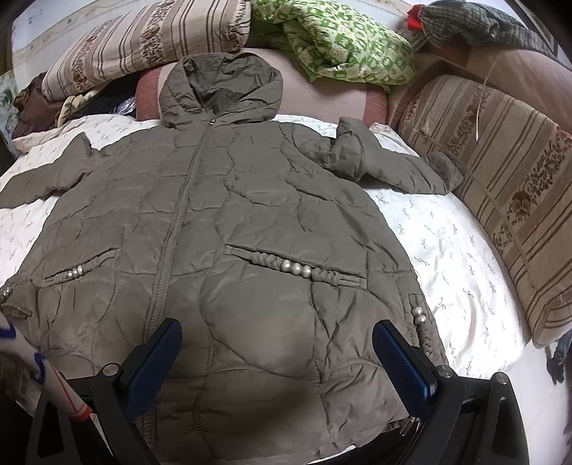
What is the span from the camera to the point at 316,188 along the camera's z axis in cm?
32.7

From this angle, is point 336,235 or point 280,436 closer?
point 280,436

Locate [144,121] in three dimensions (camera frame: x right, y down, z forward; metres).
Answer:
(-0.408, -0.334, 0.534)

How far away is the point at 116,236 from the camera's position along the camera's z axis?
0.22 meters

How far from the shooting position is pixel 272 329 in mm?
167

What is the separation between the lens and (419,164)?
0.49 meters

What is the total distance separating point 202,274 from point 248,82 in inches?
21.17

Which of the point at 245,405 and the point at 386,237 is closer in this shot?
the point at 245,405

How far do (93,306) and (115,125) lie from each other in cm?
63.7

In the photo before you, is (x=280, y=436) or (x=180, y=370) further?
(x=180, y=370)

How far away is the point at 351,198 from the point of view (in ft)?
1.00

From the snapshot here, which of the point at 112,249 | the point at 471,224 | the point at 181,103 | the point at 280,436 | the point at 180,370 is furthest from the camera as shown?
the point at 181,103

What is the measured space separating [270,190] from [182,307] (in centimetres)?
19.5

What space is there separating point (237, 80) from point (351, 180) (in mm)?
415

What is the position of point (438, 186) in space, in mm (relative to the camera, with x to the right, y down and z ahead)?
(357, -113, 455)

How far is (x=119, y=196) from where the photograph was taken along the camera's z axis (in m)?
0.27

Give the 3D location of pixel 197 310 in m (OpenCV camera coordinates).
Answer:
(-0.073, 0.064, 0.176)

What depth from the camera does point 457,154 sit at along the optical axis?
18.39 inches

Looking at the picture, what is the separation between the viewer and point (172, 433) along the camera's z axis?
0.330 feet

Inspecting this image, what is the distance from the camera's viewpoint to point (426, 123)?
0.56 m

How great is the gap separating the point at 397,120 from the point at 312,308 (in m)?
0.78

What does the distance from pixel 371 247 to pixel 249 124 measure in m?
0.40

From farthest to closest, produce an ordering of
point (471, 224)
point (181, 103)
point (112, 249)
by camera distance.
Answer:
point (181, 103), point (471, 224), point (112, 249)
